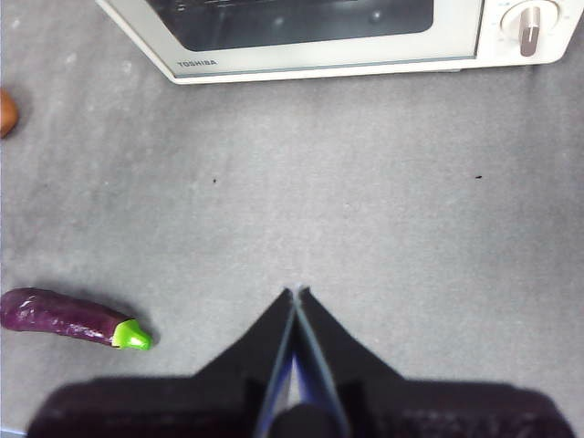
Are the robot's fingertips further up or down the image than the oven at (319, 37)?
Down.
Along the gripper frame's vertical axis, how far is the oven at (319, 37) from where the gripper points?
0.088 m up.
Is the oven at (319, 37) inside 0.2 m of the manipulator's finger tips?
No.
